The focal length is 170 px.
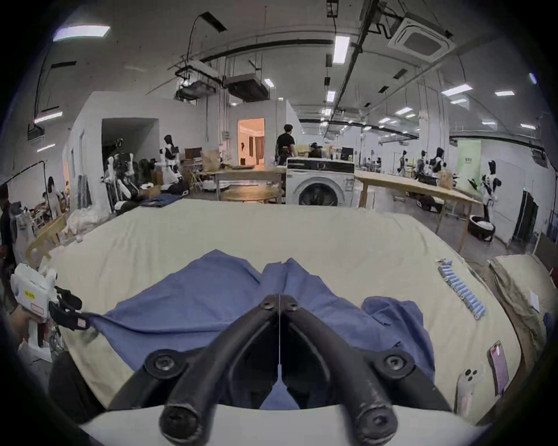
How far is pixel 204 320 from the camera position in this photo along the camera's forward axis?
267mm

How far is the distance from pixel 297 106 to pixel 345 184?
7.795 metres

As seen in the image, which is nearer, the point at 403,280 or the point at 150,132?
the point at 403,280

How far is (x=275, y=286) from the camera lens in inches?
14.29

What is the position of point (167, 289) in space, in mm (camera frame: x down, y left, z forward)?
(161, 273, 324)

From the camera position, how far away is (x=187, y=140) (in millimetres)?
4663

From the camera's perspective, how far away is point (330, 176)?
1.296 meters

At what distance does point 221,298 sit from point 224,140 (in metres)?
6.612

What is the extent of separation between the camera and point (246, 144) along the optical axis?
6.049 metres

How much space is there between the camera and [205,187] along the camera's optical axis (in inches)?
152.93

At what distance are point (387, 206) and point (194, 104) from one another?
6.961 m

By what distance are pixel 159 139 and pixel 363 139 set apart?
7941 mm

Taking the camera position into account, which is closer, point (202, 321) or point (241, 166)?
point (202, 321)

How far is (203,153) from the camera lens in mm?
1504

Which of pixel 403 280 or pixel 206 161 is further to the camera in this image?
pixel 206 161

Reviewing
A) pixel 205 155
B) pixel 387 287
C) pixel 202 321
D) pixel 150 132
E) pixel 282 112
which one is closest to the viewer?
pixel 202 321

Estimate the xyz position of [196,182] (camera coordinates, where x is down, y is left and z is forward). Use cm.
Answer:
(-118.7, 240.0, 432.5)

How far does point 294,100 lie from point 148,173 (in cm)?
717.8

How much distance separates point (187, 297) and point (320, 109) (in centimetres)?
899.0

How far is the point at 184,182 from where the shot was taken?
137.93 inches

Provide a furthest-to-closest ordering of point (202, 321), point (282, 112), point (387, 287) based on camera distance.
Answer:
point (282, 112)
point (387, 287)
point (202, 321)

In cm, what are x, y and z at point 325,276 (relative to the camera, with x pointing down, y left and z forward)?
(14.4, -12.6, 41.8)

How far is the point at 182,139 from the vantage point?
4.440 m
